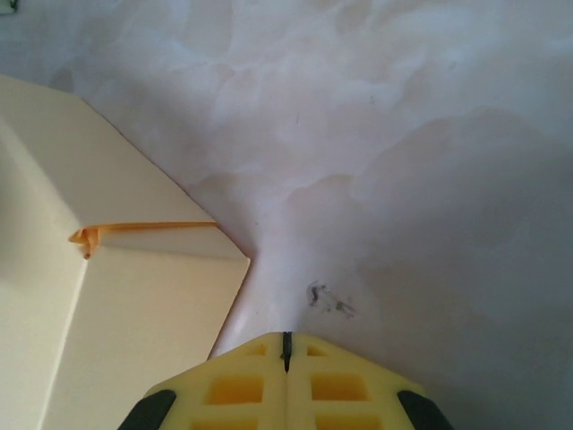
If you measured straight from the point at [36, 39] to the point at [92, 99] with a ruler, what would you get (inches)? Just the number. 2.6
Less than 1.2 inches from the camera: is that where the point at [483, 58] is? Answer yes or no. No.
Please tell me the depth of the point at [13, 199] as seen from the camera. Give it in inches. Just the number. 3.7
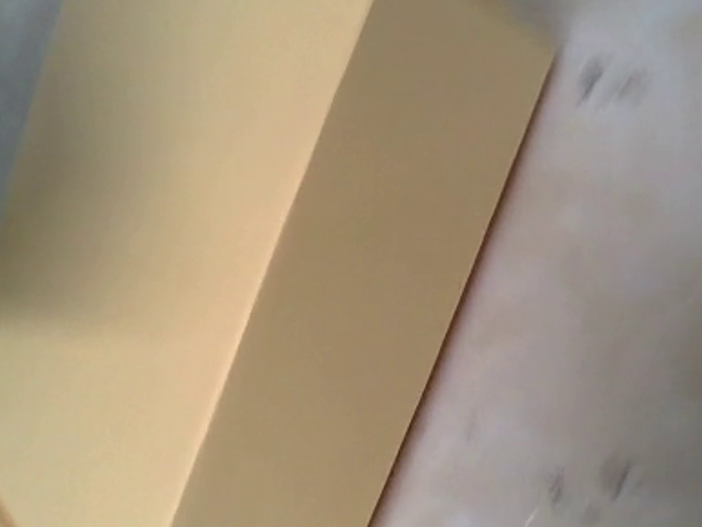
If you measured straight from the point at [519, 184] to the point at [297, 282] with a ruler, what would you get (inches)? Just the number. 1.9
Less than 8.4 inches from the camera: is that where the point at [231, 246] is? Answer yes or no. Yes.
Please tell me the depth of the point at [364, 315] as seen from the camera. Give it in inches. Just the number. 5.1
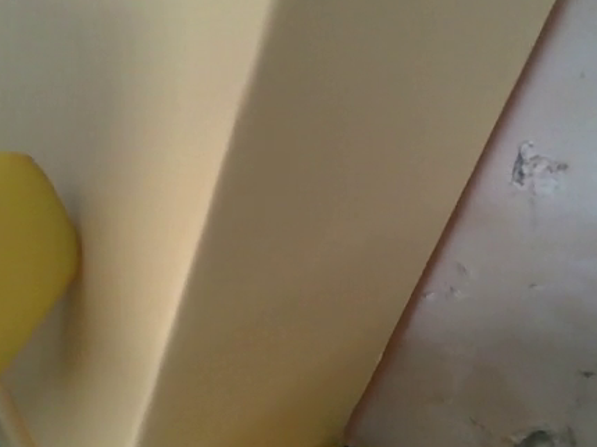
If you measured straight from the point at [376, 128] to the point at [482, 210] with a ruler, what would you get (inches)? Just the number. 1.0
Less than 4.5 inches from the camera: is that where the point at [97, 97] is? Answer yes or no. Yes.
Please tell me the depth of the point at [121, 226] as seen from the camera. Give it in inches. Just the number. 2.5
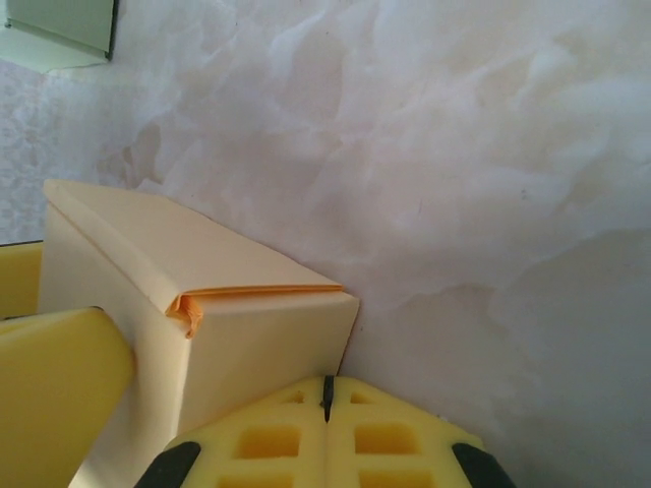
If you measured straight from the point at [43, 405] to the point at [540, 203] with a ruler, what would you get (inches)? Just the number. 3.4
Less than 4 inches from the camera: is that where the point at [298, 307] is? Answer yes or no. Yes.
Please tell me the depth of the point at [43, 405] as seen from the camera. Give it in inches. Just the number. 2.4
